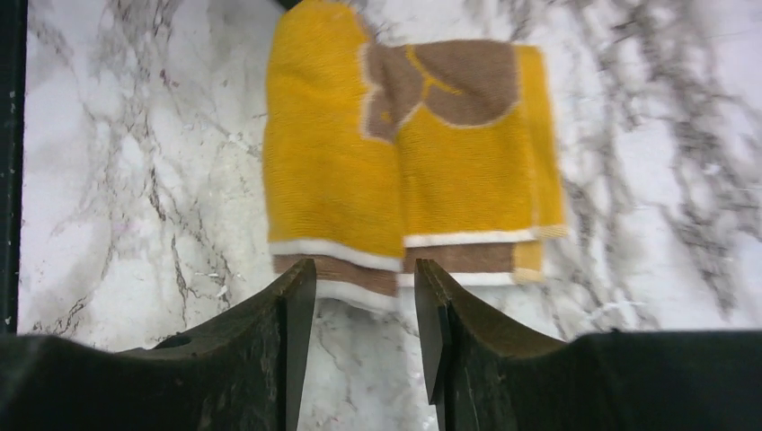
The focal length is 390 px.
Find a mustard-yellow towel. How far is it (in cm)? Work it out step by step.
Pixel: (332, 166)
Endpoints: (263, 159), (396, 153)
Size in the image = √((396 - 263)² + (159 - 153)²) = 133 px
True size ≈ 6.0 cm
Depth = focal length × true size / size in the image = 390 × 6.0 / 133 = 17.6 cm
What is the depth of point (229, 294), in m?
0.202
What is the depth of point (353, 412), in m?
0.195
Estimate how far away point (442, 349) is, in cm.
9.4
